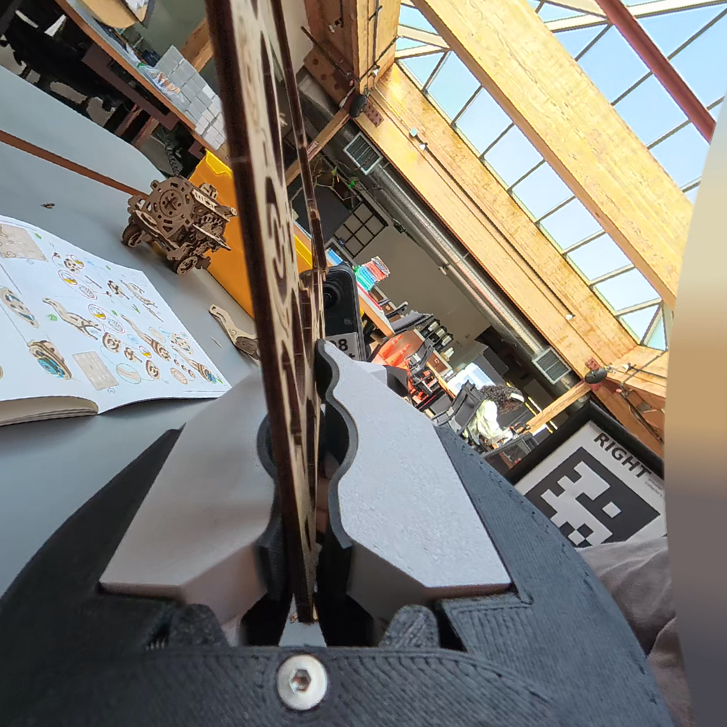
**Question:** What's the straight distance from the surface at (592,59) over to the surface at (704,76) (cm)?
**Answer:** Around 110.0 centimeters.

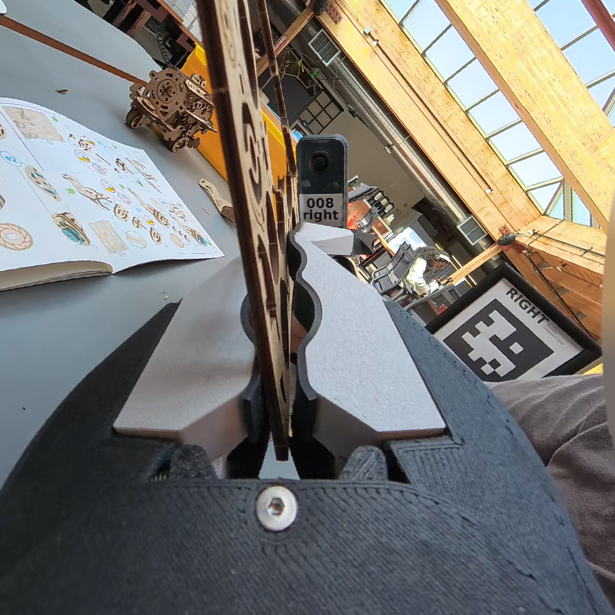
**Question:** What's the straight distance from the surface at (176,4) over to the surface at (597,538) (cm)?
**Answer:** Around 352.8 centimeters.

